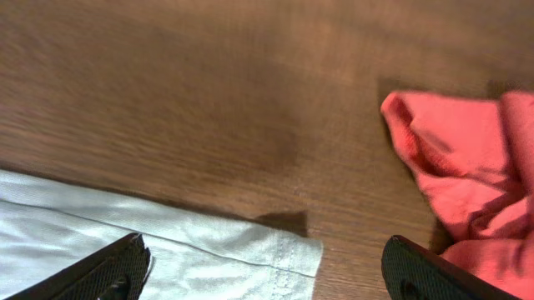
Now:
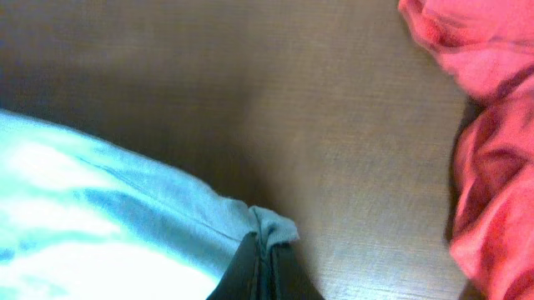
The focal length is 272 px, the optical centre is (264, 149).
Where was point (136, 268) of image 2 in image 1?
out of view
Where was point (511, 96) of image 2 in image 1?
[484, 233]
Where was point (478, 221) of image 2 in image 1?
out of view
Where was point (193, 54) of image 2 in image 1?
[114, 107]
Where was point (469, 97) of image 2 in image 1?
[437, 221]
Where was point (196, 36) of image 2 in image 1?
[125, 81]
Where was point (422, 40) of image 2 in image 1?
[401, 148]
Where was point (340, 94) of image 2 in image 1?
[308, 198]
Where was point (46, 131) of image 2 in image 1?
out of view
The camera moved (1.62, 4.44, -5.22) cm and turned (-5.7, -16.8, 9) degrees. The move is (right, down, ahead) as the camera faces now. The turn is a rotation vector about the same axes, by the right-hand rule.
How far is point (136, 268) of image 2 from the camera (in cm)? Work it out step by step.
Match in image 1: out of view, so can't triangulate
Estimated depth ~ 19.6 cm
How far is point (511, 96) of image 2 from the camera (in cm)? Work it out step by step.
Match in image 1: (484, 233)
Lens distortion: small
Corrected for the turn = (484, 233) rotated by (5.7, 16.8, -9) degrees = (669, 175)
Parallax in x = 669 - 511 = 158 px
Pixels from centre = 669 - 264 = 405 px
Depth = (focal length * move right - pixels from centre * move ahead) / parallax = (272 * 1.62 - 405 * (-5.22)) / 158 = (440.64 - (-2114.1)) / 158 = 2554.74 / 158 = 16.2 cm
